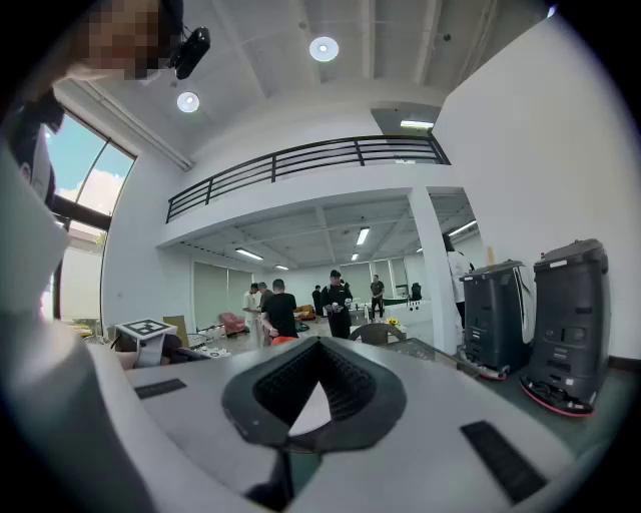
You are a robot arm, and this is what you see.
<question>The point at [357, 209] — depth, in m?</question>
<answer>2.892</answer>
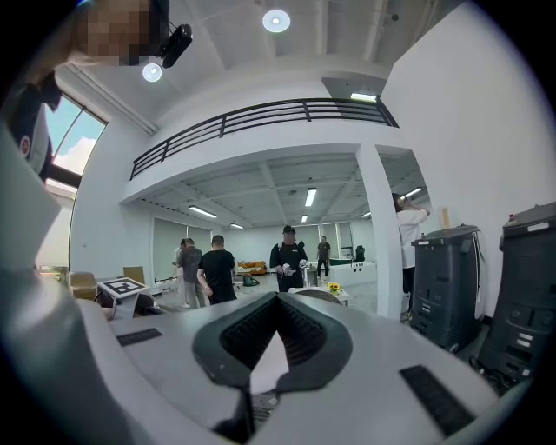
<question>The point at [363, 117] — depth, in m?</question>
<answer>1.669</answer>
